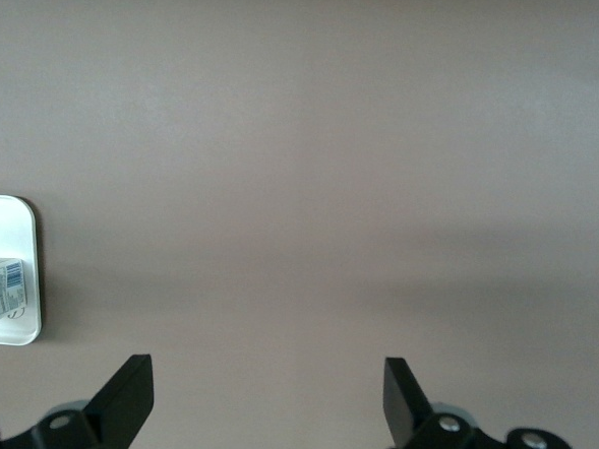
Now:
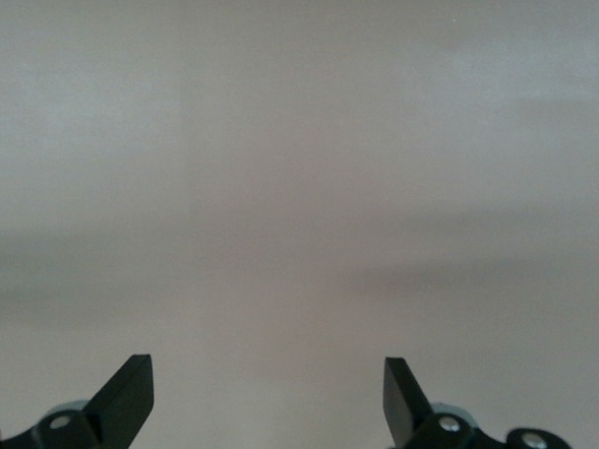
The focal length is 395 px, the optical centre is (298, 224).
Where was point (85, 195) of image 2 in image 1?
[196, 215]
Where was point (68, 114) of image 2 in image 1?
[188, 134]
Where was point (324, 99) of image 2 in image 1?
[450, 130]
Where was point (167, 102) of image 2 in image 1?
[286, 126]
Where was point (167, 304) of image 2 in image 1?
[265, 330]
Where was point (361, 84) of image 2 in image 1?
[491, 117]
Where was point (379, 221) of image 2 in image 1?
[497, 262]
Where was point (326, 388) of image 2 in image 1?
hidden
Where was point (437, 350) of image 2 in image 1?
[549, 405]
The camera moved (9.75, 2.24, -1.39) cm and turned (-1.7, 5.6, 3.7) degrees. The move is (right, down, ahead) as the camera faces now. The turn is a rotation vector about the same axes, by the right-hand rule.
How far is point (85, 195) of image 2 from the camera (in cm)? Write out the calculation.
Match in image 1: (196, 215)
Lens distortion: small
Without the rotation = (196, 215) rotated by (1.7, -5.6, -3.7) degrees = (153, 211)
Disparity in x = 153 − 85 = 68 px
Pixels from centre = 153 − 298 = -145 px
Depth = (focal length × move right − pixels from centre × move ahead) ÷ disparity = (395 × 9.75 − (-145) × (-1.39)) ÷ 68 = (3851.25 − 201.55) ÷ 68 = 3649.7 ÷ 68 = 53.7 cm
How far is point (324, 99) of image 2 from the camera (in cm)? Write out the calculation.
Match in image 1: (450, 130)
Lens distortion: small
Without the rotation = (450, 130) rotated by (1.7, -5.6, -3.7) degrees = (402, 112)
Disparity in x = 402 − 324 = 78 px
Pixels from centre = 402 − 298 = 104 px
Depth = (focal length × move right − pixels from centre × move ahead) ÷ disparity = (395 × 9.75 − 104 × (-1.39)) ÷ 78 = (3851.25 − (-144.56)) ÷ 78 = 3995.81 ÷ 78 = 51.2 cm
